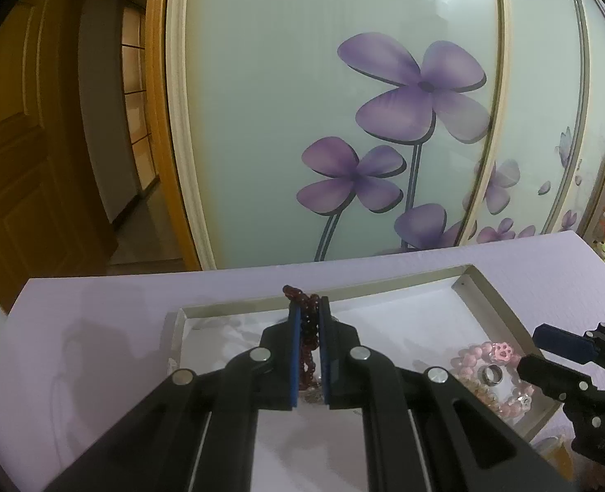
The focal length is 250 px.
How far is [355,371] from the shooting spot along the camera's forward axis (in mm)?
73

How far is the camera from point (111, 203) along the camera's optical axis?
1.56 metres

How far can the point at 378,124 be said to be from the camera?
1.670 ft

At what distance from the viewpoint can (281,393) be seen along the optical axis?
0.215 feet

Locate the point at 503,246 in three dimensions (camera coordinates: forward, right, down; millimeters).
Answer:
(309, 321, 1)

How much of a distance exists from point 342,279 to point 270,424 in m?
0.16

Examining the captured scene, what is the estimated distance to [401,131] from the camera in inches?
20.64

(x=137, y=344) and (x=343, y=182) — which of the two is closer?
(x=137, y=344)

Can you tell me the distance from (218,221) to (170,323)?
427mm

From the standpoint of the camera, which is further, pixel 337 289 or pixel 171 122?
pixel 171 122

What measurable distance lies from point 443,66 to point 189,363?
2.367 ft

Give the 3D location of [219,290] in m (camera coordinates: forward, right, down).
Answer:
(0.248, -0.086, 0.045)

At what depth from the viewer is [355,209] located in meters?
0.64

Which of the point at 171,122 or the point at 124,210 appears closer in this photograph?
the point at 171,122

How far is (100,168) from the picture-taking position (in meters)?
1.34

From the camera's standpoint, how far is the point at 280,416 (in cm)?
14.7

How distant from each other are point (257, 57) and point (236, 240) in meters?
0.45
